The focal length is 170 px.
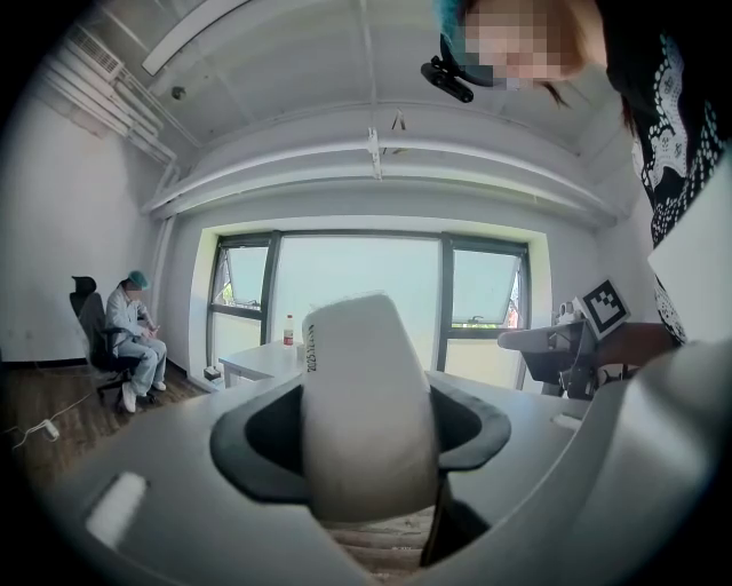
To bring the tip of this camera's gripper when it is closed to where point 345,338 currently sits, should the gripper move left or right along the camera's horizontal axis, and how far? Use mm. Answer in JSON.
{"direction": "left", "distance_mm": 19}

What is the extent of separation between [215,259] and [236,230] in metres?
0.499

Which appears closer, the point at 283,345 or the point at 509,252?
the point at 283,345

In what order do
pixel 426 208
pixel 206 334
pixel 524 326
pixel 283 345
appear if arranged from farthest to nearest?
pixel 206 334 > pixel 524 326 > pixel 426 208 > pixel 283 345

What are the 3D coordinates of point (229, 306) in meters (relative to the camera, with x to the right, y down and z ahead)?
(-1.538, 0.179, 1.655)

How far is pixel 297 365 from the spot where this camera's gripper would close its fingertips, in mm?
817

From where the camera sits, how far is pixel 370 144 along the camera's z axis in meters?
0.792

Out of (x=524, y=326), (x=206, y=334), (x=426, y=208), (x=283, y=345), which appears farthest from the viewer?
(x=206, y=334)

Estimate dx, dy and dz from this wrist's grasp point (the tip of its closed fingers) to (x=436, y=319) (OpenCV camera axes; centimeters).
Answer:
(62.4, 21.0, 135.1)

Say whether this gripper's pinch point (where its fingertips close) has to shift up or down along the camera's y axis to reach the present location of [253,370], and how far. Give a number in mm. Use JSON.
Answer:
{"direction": "down", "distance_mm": 300}

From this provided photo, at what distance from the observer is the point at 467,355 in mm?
1388

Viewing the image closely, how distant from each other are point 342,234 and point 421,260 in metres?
0.777

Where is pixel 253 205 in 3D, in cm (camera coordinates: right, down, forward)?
(-107.4, -81.7, 138.9)

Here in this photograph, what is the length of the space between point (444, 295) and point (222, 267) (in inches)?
98.26

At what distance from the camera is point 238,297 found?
1.819m

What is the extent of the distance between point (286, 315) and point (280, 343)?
567mm

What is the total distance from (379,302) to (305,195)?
1566 millimetres

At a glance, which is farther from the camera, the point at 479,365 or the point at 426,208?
the point at 479,365

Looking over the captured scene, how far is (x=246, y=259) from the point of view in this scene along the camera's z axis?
5.867 ft

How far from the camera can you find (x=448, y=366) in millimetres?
1397

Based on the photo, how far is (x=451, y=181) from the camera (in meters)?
1.065

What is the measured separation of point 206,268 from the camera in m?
1.570

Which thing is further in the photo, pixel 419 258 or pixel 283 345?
pixel 419 258

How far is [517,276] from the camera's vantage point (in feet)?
4.747

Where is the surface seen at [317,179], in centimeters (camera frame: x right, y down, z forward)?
(-36.8, -85.7, 116.8)

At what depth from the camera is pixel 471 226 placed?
122.2cm

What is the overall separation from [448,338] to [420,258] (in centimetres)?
75.8
